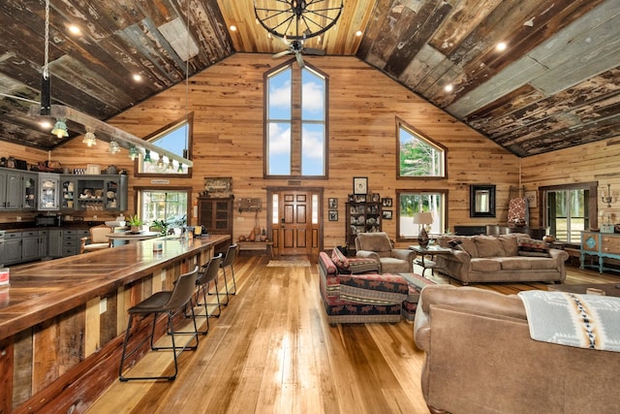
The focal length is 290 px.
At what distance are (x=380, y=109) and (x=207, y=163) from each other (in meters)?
5.16

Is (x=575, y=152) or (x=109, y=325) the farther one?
(x=575, y=152)

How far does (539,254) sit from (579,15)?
12.8ft

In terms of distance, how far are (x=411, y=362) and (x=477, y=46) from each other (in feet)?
19.8

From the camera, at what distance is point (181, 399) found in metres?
2.02

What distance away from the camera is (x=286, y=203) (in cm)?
816

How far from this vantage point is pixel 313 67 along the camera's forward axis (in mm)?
8289

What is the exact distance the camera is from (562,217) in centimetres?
730

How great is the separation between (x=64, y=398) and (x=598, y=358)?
10.2 ft

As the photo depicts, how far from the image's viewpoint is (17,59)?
485 cm

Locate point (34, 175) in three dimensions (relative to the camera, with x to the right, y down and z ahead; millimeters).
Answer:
(-6574, -763, 6840)

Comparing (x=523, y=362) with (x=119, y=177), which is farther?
(x=119, y=177)

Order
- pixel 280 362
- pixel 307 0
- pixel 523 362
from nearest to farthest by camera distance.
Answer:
pixel 523 362 < pixel 280 362 < pixel 307 0

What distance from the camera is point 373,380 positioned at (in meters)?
2.26

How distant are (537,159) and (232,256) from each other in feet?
28.0

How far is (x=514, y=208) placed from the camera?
26.4ft

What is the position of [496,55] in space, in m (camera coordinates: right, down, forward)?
(3.67, -2.97, 5.64)

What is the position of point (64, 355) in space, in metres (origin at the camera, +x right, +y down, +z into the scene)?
(-1.64, 0.99, 1.92)

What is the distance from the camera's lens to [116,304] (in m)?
2.46

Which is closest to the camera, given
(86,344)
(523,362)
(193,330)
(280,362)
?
(523,362)

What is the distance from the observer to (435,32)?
588 centimetres

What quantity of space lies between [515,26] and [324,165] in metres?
4.95

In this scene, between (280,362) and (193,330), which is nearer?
(280,362)
